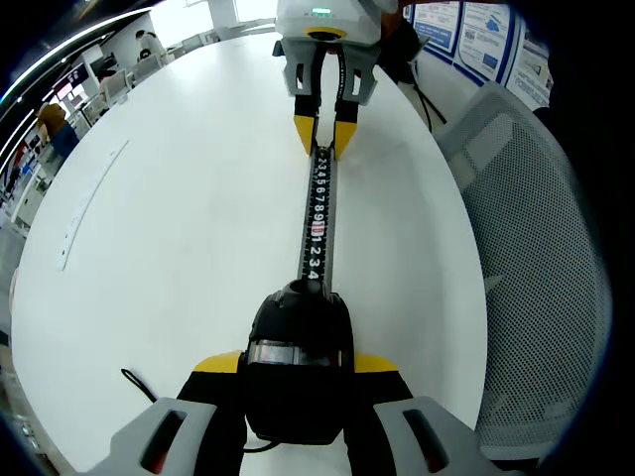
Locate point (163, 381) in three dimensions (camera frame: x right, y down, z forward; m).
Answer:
(-0.122, 0.112, 0.124)

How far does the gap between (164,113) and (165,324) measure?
44.1 cm

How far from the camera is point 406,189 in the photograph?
0.198m

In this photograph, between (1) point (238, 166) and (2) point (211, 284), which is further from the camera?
(1) point (238, 166)

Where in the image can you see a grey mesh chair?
[536, 258]

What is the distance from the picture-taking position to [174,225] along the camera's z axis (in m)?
0.185

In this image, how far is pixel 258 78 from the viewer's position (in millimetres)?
339

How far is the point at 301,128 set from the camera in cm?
18.8

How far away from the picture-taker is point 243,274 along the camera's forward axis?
0.164 m

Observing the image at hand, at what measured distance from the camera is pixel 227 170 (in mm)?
212

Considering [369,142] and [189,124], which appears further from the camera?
[189,124]

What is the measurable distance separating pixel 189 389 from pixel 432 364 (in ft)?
0.551

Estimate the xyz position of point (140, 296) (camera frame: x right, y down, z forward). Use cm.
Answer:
(-15.9, 4.4, 15.5)

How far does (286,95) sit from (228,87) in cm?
15.8

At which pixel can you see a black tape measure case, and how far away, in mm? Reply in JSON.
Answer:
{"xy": [299, 351], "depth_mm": 67}

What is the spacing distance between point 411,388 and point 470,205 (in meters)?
0.226

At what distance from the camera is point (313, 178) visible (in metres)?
0.197

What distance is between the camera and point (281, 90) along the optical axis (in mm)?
300

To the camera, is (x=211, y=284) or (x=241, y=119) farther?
(x=241, y=119)
